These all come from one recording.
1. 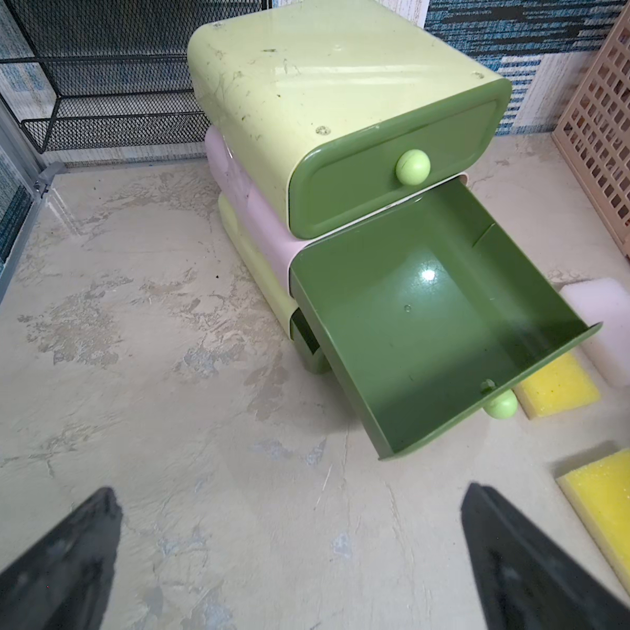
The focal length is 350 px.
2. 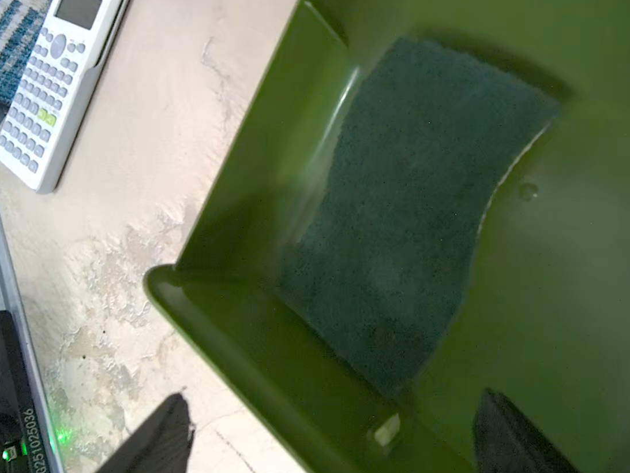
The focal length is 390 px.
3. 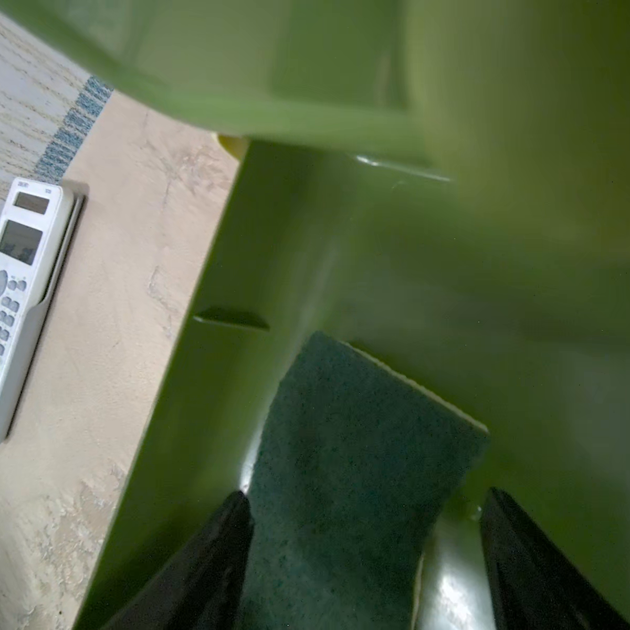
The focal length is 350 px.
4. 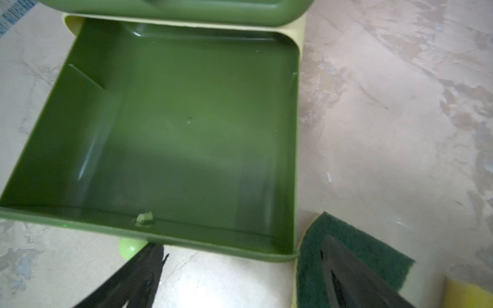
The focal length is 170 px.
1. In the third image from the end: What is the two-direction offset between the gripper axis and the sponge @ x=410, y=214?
Move 3 centimetres right and 1 centimetre up.
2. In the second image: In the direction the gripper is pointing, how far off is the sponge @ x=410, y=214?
8 centimetres from the fingertips.
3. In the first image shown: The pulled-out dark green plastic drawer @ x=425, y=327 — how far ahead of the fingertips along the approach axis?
Close to 21 centimetres.
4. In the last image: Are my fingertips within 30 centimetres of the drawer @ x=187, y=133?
Yep
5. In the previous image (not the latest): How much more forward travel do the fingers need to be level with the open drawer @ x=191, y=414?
That'd be 4 centimetres.
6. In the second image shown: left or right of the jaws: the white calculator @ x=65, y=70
Left, as far as I can tell.
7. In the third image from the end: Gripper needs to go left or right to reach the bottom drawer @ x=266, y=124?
From what I can see, left.
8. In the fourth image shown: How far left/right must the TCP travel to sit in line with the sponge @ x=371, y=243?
9 centimetres right or so.
